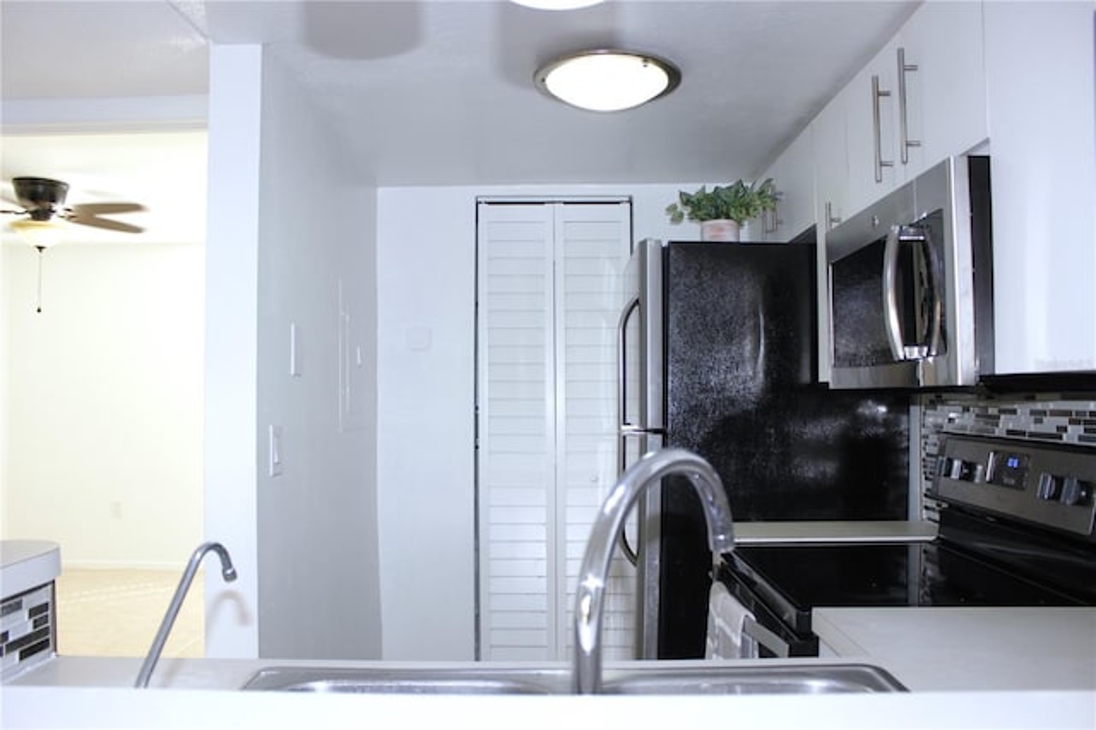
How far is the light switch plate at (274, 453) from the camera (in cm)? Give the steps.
Opposite edges: (274, 425), (275, 476)
True size ≈ 12.4 cm
Size in pixels = √((275 - 274)² + (476 - 425)²) = 51 px
Focal length ≈ 830 px
Depth = focal length · true size / size in pixels = 830 · 12.4 / 51 = 201.8 cm
